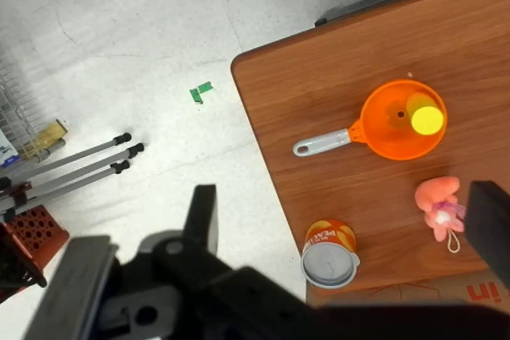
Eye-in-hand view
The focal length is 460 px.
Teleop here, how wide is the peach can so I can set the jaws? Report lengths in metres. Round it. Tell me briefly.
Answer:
Looks like 0.07 m.
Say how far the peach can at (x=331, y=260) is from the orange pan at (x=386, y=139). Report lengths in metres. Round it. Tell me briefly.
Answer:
About 0.16 m, straight-line.
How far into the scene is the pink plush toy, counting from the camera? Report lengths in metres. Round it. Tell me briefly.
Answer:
Looks like 0.54 m.
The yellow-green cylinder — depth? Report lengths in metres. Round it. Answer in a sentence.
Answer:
That's 0.45 m.
